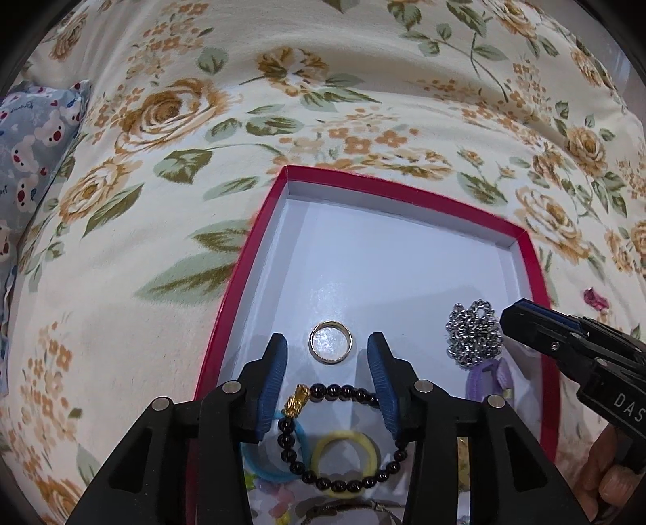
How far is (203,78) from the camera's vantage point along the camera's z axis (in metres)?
0.233

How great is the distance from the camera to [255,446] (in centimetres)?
10.0

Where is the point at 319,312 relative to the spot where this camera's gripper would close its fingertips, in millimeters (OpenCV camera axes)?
(-4, -14, 11)

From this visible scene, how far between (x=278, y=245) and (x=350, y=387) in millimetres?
99

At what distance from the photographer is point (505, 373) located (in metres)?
0.113

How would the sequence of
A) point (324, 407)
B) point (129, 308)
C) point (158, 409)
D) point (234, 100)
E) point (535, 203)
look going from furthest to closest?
point (234, 100), point (535, 203), point (129, 308), point (324, 407), point (158, 409)

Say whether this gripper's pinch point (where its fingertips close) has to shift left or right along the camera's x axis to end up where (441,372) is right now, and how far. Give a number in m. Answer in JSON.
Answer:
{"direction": "right", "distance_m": 0.068}

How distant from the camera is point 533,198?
223 millimetres

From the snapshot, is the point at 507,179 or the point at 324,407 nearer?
the point at 324,407

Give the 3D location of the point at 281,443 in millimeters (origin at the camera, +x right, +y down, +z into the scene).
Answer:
(-22, 79, 98)

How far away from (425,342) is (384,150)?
0.204 metres

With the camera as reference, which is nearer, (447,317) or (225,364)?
(225,364)

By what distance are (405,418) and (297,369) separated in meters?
0.071

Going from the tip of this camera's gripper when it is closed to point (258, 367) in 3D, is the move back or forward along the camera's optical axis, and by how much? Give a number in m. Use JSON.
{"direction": "back", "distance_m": 0.043}

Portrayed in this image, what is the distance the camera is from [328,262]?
0.159 m

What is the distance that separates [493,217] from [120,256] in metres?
0.322

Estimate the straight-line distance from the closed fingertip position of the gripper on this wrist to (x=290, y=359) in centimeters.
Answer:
2.2

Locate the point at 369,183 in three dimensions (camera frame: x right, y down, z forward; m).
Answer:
(0.030, -0.067, 0.170)

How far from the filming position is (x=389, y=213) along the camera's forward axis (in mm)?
184

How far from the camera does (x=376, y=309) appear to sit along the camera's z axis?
146mm

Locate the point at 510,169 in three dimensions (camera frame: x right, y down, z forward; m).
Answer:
(0.250, -0.145, 0.248)

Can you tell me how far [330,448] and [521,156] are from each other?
0.448 metres

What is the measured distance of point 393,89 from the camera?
295 mm

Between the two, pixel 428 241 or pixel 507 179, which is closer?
pixel 428 241

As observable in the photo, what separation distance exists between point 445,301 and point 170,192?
26.1 cm

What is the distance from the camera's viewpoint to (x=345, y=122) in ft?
0.851

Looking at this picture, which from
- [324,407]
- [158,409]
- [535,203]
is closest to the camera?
[158,409]
